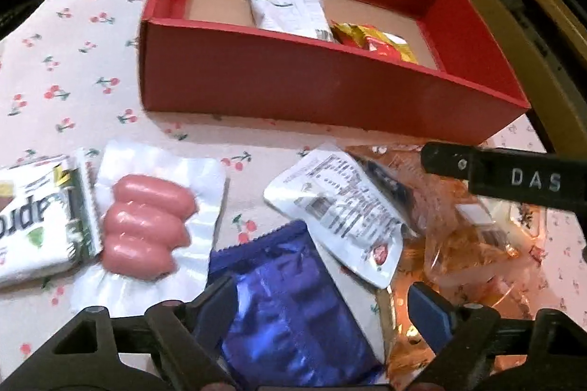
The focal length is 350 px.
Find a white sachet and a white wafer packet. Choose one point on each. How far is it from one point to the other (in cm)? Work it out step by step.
White sachet: pixel (340, 214), depth: about 20.5 cm
White wafer packet: pixel (23, 224), depth: about 12.2 cm
Offset across the image: about 15.2 cm
Depth offset = 20.5 - 12.2 = 8.3 cm
Distance = sqrt(offset across the image^2 + depth offset^2) = sqrt(15.2^2 + 8.3^2) = 17.3 cm
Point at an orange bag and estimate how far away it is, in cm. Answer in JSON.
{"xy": [463, 247], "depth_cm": 21.3}
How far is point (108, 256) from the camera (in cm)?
14.2
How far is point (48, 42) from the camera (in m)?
0.173
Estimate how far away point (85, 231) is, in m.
0.138
